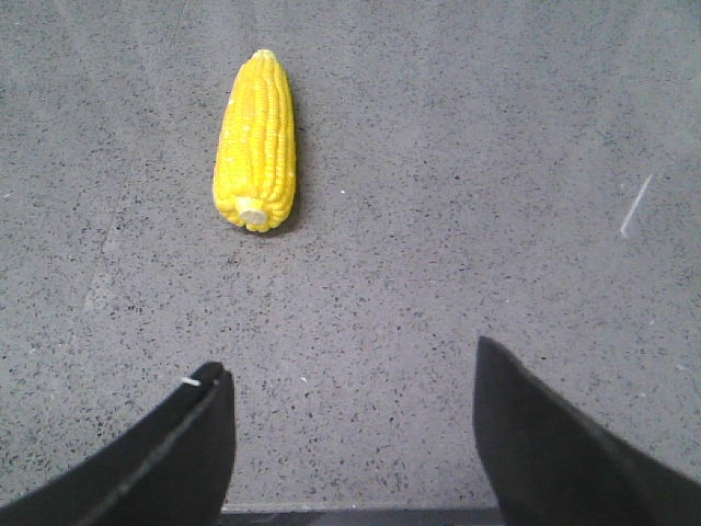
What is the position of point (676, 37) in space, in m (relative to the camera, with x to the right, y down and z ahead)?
(0.300, -0.193, 0.495)

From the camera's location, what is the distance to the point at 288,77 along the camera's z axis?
462 millimetres

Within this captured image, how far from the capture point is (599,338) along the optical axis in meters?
0.308

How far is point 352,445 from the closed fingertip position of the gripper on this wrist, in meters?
0.169

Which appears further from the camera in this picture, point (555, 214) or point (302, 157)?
point (302, 157)

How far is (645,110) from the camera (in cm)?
43.2

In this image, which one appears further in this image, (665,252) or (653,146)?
(653,146)

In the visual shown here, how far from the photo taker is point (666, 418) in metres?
0.280

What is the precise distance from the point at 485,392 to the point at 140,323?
254 millimetres

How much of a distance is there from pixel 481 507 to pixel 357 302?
12.6 centimetres

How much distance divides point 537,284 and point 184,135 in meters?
0.278

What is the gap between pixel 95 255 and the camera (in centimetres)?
34.5

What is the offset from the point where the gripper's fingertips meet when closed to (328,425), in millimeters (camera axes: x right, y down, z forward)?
(-13, 58, 162)

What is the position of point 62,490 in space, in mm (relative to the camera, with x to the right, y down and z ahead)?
(-36, 31, 70)

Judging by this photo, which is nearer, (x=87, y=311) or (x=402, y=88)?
(x=87, y=311)

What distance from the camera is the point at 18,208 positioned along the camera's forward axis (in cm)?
36.8

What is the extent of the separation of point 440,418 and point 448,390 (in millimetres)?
16

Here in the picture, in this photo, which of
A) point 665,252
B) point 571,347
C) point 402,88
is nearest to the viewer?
point 571,347

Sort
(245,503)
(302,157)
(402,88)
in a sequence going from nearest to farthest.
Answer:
(245,503), (302,157), (402,88)

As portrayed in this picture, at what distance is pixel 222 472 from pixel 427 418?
0.628 ft

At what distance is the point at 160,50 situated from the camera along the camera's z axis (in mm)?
485

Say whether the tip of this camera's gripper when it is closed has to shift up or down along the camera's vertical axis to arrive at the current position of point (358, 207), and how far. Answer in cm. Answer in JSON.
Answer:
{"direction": "up", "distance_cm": 6.1}

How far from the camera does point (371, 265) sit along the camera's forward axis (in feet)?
1.117

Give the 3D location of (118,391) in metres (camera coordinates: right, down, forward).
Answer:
(-0.122, 0.075, 0.290)

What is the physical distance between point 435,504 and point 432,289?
121 mm

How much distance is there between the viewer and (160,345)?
0.307m

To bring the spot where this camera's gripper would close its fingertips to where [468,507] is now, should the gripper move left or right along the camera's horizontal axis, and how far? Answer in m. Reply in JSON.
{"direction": "right", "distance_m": 0.054}
